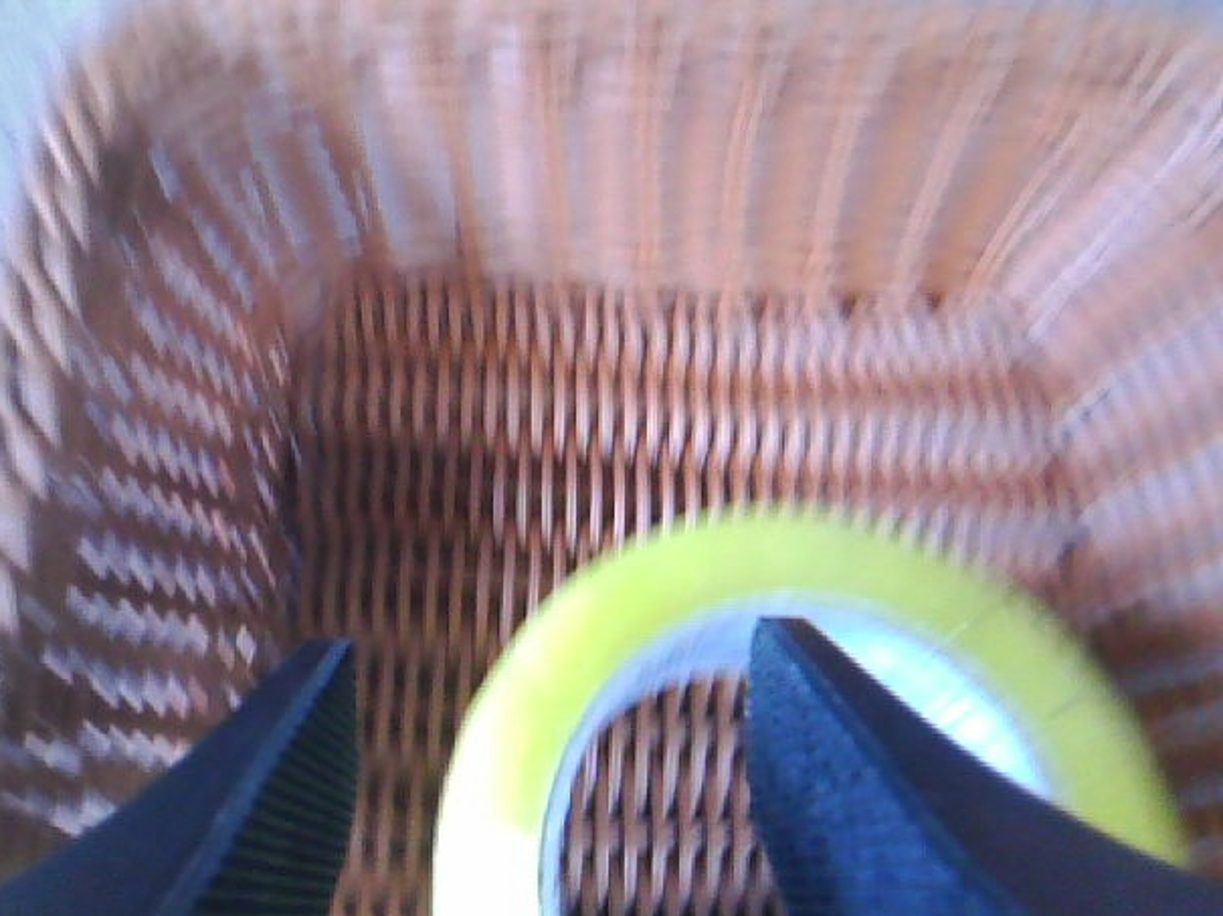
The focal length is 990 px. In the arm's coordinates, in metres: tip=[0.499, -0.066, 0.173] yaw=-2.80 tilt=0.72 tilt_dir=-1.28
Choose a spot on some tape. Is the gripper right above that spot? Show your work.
Tape: pixel (664, 611)
Going straight down, the gripper lands at: (547, 754)
Error right in the picture ~ 0.019 m
Error up in the picture ~ 0.024 m
Picture right, in the arm's axes = (cos(yaw), sin(yaw)) = (cos(-2.80), sin(-2.80)) = (-0.942, -0.335)
Picture up, in the arm's axes = (-sin(yaw), cos(yaw)) = (0.335, -0.942)
Move = error right * picture right + error up * picture up = 0.019 * (-0.942, -0.335) + 0.024 * (0.335, -0.942) = (-0.010, -0.029) m
Goal = tip + move = (0.499, -0.066) + (-0.010, -0.029) = (0.489, -0.095) m
Distance to move = sqrt((-0.010)**2 + (-0.029)**2) = 0.031 m
Lined up (within 0.02 m)? 0.031 >= 0.02, so no
